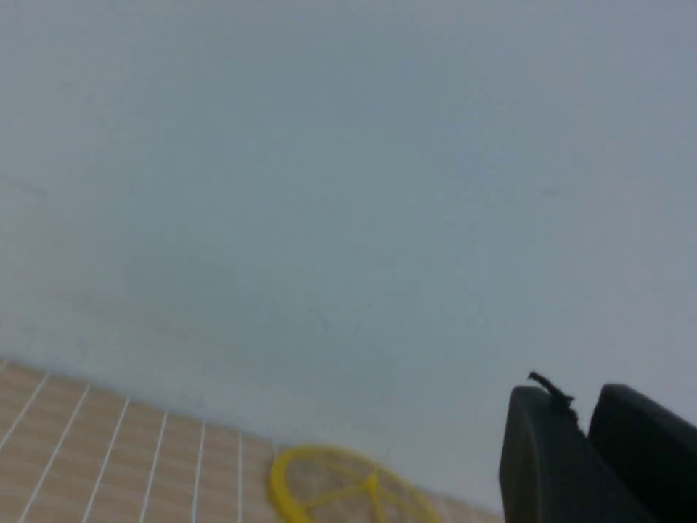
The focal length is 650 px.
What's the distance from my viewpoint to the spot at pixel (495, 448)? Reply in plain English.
The distance from the camera to the spot at pixel (495, 448) is 838 millimeters.
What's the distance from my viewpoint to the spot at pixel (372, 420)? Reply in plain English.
The distance from the camera to the spot at pixel (372, 420) is 792 millimeters.
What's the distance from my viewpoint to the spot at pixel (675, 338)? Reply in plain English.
The distance from the camera to the spot at pixel (675, 338) is 820 millimeters.
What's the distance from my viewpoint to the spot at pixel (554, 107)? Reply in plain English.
The distance from the camera to the spot at pixel (554, 107) is 703 millimeters.
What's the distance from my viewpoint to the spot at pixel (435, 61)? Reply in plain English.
The distance from the camera to the spot at pixel (435, 61) is 666 millimeters.
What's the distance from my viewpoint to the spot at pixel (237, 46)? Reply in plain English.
The distance from the camera to the spot at pixel (237, 46) is 628 millimeters.
